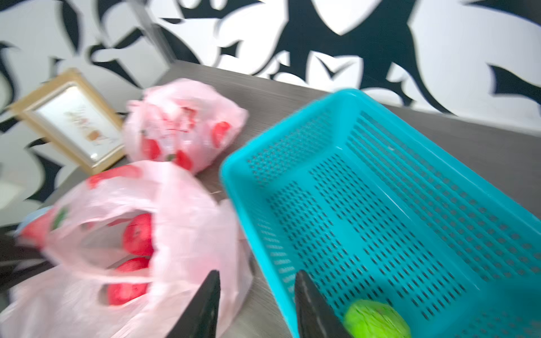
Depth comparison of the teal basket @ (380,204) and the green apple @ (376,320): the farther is the teal basket.
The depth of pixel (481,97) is 34.6 cm.
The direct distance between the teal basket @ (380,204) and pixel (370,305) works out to 14.7 cm.
